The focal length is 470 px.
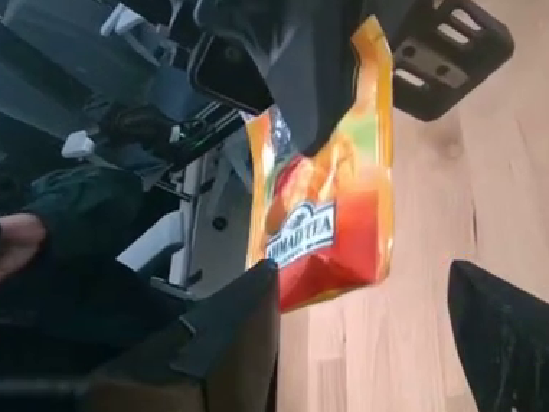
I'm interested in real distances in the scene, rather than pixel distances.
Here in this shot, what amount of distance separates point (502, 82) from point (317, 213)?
33.4cm

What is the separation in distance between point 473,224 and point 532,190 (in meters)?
0.052

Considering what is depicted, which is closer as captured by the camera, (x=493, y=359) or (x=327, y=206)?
(x=493, y=359)

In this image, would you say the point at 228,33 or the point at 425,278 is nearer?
the point at 228,33

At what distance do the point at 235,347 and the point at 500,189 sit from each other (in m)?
0.337

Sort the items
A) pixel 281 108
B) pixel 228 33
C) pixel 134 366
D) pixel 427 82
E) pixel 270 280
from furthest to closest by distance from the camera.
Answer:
pixel 427 82, pixel 228 33, pixel 281 108, pixel 270 280, pixel 134 366

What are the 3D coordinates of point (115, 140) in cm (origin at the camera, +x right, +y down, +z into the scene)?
(-23.8, -9.9, 74.0)

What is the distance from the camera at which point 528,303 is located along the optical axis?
78mm

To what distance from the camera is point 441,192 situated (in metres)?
0.396

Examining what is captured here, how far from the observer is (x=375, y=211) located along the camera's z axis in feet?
0.364

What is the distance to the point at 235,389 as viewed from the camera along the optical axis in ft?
0.232

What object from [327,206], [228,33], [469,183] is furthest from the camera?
[469,183]

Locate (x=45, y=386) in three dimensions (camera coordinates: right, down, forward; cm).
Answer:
(-1.8, 1.4, 3.8)

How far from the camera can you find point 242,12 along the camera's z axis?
169 mm

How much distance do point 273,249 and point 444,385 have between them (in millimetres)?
260

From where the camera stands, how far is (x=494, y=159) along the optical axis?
364mm

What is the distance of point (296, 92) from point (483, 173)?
0.913 feet

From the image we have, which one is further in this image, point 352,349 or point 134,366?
point 352,349

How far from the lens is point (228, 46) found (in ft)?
0.745

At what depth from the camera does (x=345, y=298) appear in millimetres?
442

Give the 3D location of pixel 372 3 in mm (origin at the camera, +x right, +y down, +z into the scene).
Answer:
(33, -67, 153)

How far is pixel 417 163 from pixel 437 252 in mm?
94

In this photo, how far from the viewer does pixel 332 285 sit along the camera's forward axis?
0.380 feet
